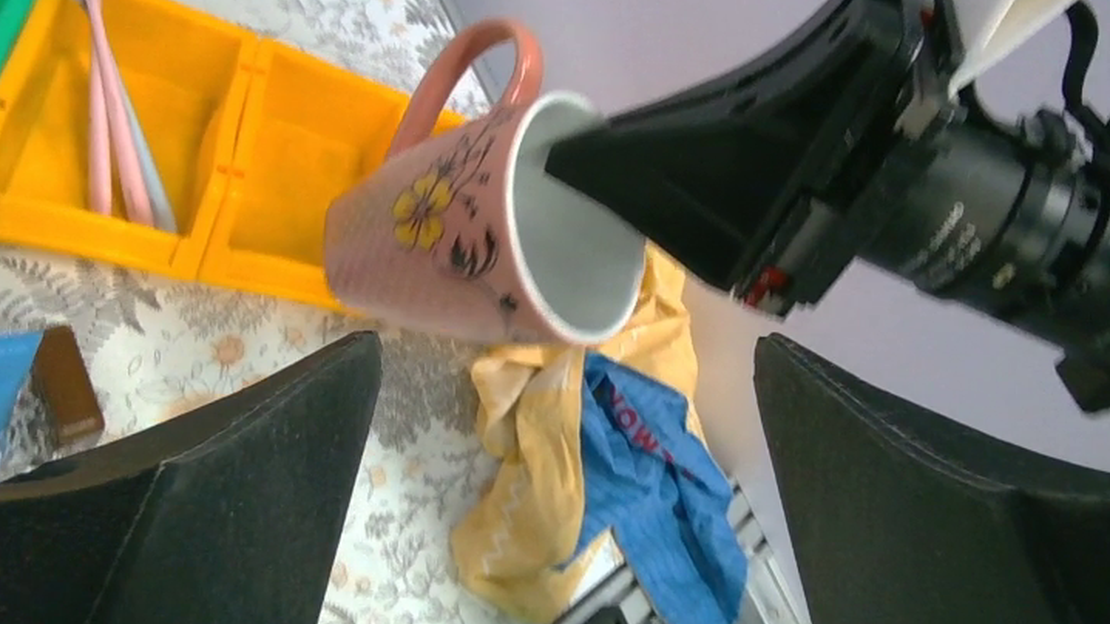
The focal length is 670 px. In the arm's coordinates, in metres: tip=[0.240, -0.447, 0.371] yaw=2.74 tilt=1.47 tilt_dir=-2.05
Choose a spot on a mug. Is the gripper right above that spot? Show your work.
Mug: pixel (477, 254)
Where the gripper would land: (201, 553)
Gap right in the picture ≈ -0.005 m (measured in the arm's xy plane; from this camera angle, the point appears right of the landing spot)
Gap up in the picture ≈ 0.043 m
Picture right, in the arm's axes = (cos(yaw), sin(yaw)) = (cos(2.74), sin(2.74)) = (-0.920, 0.391)
Picture up, in the arm's axes = (-sin(yaw), cos(yaw)) = (-0.391, -0.920)
Move = gap right × picture right + gap up × picture up = -0.005 × (-0.920, 0.391) + 0.043 × (-0.391, -0.920) = (-0.012, -0.042) m
Target = tip + move = (0.240, -0.447) + (-0.012, -0.042) = (0.228, -0.489) m
Length of the move = √((-0.012)² + (-0.042)²) = 0.044 m
Lined up (within 0.02 m)? 0.044 ≥ 0.02, so no
